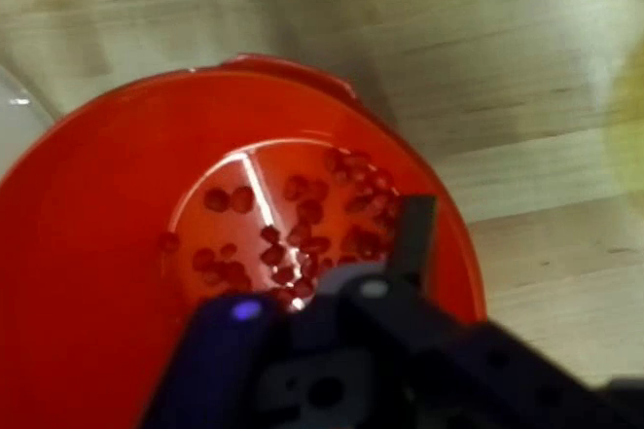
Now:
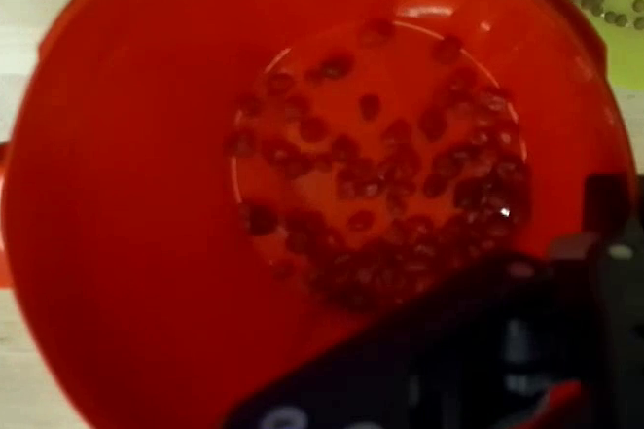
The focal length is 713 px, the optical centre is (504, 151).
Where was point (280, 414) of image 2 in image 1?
on the gripper
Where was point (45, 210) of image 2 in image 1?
out of view
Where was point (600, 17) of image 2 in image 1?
out of view
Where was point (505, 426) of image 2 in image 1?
on the gripper
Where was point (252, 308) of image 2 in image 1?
out of view
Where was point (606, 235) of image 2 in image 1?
on the gripper
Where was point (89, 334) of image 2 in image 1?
out of view
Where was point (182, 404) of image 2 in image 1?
out of view
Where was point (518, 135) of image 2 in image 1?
out of view
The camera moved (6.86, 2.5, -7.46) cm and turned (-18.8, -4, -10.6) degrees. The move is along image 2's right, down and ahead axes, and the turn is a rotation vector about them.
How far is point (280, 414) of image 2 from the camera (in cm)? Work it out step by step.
In image 1: it moves with the camera, so can't triangulate
Depth by eye ≈ 8.7 cm
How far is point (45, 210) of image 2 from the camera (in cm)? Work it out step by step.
In image 1: out of view, so can't triangulate
Depth by eye ≈ 16.1 cm
